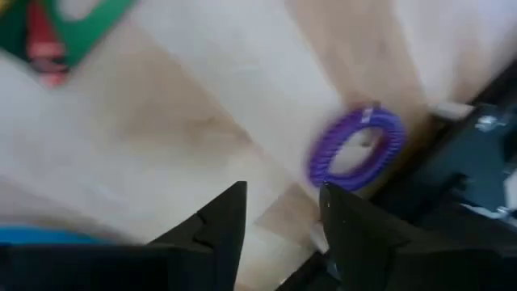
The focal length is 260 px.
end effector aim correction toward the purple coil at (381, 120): Right: 5.1 cm; up: 2.2 cm.
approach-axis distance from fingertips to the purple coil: 3.1 cm.
